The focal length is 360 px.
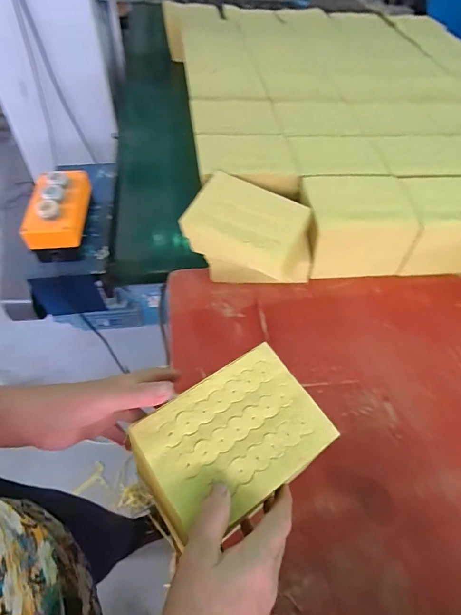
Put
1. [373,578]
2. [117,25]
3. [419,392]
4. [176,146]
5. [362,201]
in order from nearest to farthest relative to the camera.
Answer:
[373,578] → [419,392] → [362,201] → [176,146] → [117,25]

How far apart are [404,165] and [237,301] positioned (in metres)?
0.389

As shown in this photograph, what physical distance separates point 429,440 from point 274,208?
38.0 cm

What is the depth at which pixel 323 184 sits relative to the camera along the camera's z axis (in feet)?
1.893

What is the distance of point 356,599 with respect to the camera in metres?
0.356

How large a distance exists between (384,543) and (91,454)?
108.3cm

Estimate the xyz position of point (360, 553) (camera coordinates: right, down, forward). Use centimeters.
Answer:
(13.8, 26.1, 37.9)

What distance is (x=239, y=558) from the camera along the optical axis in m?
0.260

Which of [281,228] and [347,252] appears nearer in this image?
[281,228]

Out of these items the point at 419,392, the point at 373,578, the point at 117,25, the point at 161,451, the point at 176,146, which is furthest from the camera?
the point at 117,25

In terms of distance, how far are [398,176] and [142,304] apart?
0.843 metres

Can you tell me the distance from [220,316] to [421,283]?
359mm

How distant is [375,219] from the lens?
1.753ft

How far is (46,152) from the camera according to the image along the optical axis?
1216 millimetres

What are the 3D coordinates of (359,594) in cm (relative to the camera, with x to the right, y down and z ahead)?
(13.0, 28.9, 35.8)

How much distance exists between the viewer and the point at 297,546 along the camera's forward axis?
1.243 ft

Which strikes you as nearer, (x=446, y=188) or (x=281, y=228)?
(x=281, y=228)

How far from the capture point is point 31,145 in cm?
119.4

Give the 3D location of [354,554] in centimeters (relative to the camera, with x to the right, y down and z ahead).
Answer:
(13.1, 26.2, 37.7)

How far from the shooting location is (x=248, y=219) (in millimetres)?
521

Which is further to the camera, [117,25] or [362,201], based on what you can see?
[117,25]

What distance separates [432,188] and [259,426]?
509 mm

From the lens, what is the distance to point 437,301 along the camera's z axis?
601mm
